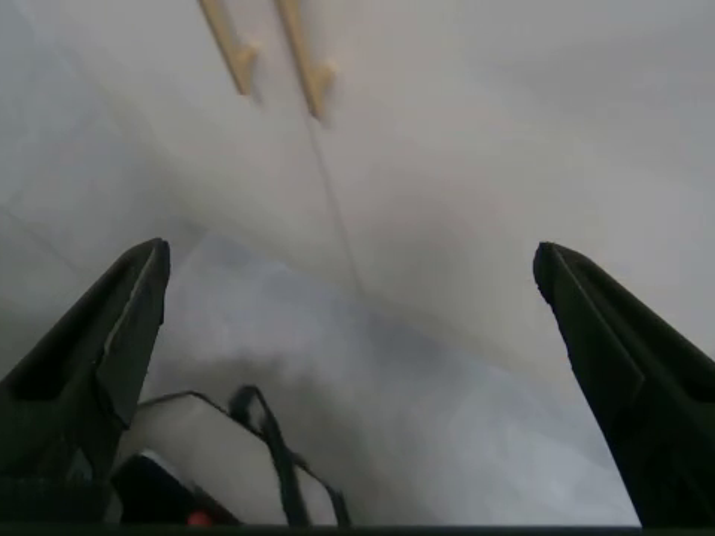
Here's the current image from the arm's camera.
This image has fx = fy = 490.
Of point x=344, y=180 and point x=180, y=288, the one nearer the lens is point x=344, y=180.
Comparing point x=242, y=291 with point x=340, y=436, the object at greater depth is point x=242, y=291.
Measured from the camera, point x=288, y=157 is 52.8 centimetres away.
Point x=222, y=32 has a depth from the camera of 37.7 centimetres.
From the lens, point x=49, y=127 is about 65.3 centimetres away.
